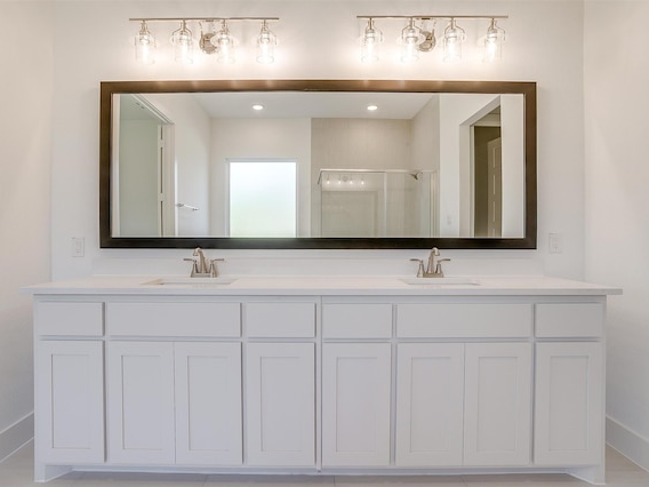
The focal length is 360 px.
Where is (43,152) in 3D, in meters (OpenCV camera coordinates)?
(-1.58, -0.51, 2.02)

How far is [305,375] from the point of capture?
1.56m

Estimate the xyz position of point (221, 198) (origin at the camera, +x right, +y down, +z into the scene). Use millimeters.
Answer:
(-590, -258, 2053)

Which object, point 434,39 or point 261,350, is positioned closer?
point 261,350

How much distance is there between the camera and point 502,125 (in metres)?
2.07

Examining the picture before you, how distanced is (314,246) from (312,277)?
0.18 m

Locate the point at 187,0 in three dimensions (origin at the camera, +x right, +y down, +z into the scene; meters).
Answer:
(-0.78, -1.38, 2.05)

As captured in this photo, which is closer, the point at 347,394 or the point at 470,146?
the point at 347,394

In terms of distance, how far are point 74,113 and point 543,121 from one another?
2.70m

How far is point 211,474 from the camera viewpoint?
1.69m

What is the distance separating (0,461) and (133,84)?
2042mm

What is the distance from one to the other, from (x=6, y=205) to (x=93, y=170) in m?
0.44

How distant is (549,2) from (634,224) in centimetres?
135

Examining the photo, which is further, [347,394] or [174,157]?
[174,157]

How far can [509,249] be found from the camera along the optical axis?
6.80 feet

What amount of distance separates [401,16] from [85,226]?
2167mm

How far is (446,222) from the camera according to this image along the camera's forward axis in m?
2.06

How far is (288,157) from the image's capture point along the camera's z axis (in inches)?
80.9

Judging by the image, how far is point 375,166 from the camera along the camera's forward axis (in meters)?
2.05

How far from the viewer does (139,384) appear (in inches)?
61.6

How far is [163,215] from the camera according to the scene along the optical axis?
81.0 inches
